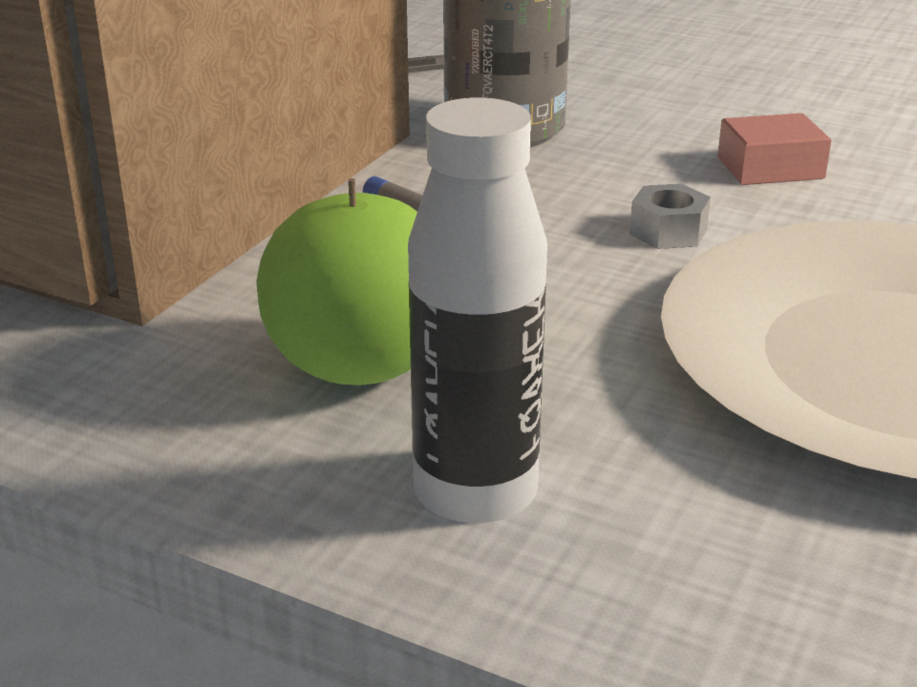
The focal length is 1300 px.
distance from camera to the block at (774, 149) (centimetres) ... 64.1
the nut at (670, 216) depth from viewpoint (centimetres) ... 58.3
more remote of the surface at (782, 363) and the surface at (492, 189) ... surface at (782, 363)
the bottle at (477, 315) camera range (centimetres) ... 38.4
